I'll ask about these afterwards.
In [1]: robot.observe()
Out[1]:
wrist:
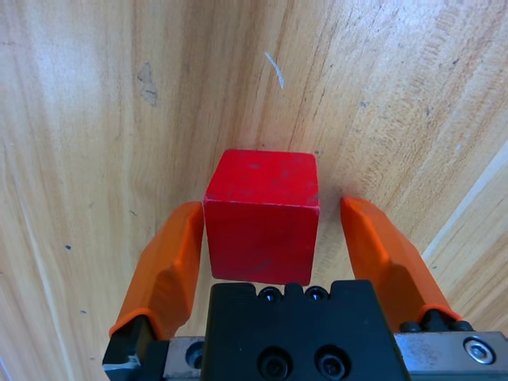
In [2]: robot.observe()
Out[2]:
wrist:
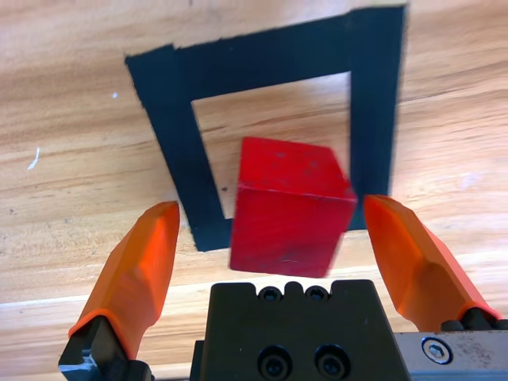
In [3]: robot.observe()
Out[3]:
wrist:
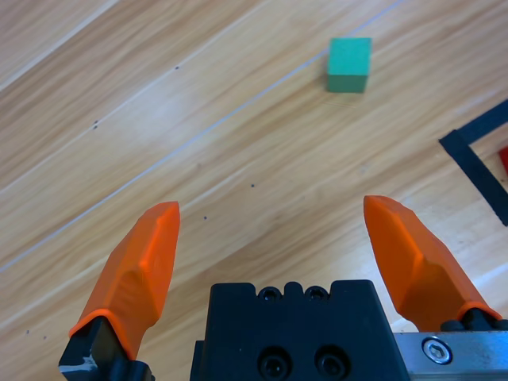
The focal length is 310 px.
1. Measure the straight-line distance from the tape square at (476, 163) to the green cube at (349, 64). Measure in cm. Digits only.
15.9
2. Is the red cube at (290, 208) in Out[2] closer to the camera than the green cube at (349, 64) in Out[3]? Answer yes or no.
yes
